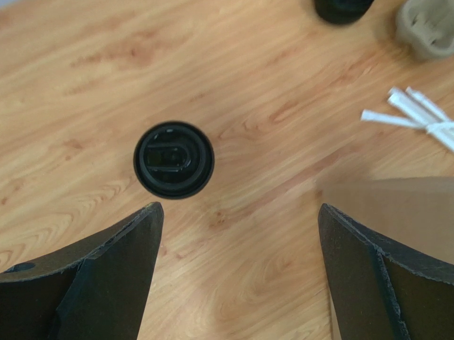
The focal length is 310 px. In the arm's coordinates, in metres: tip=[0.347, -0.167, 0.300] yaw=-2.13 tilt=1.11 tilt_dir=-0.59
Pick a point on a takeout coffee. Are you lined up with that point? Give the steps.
Takeout coffee: at (173, 160)
Spot straight below the gripper: (225, 234)
Error right in the picture ≈ -0.061 m
Error up in the picture ≈ 0.074 m
Picture right, in the arm's axes = (cos(yaw), sin(yaw)) = (cos(-2.13), sin(-2.13)) = (-0.531, -0.848)
Picture up, in the arm's axes = (-sin(yaw), cos(yaw)) = (0.848, -0.531)
Move = error right · picture right + error up · picture up = -0.061 · (-0.531, -0.848) + 0.074 · (0.848, -0.531) = (0.095, 0.012) m
Target = tip + move = (0.347, -0.167) + (0.095, 0.012) = (0.442, -0.155) m
Distance to move = √(0.095² + 0.012²) = 0.096 m
Lined up (within 0.02 m)? 0.096 ≥ 0.02, so no
